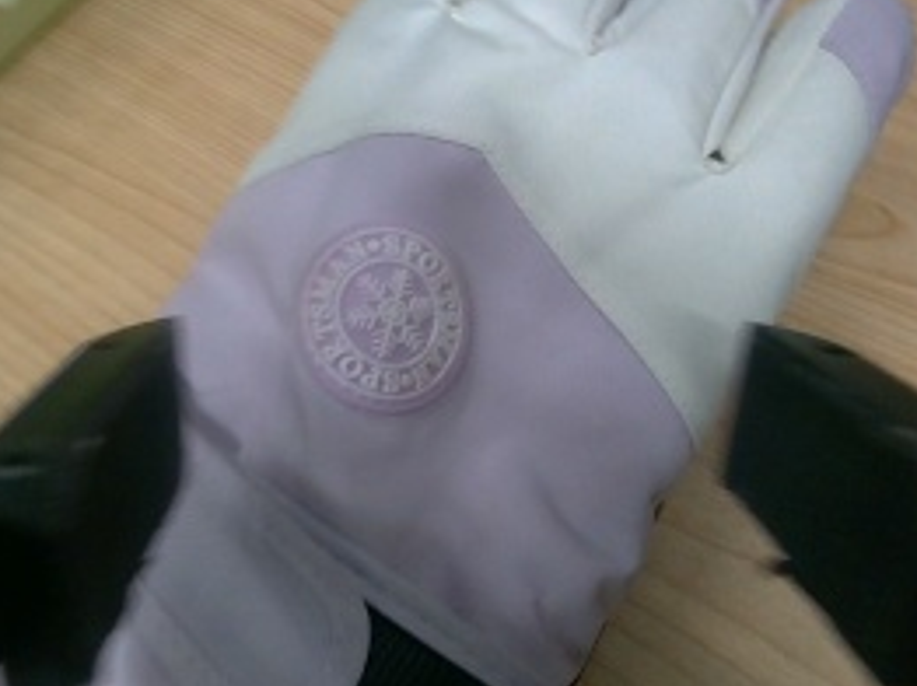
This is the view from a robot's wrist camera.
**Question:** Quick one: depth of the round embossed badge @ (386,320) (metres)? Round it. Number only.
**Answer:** 0.12

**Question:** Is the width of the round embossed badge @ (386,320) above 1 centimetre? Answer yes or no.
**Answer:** yes

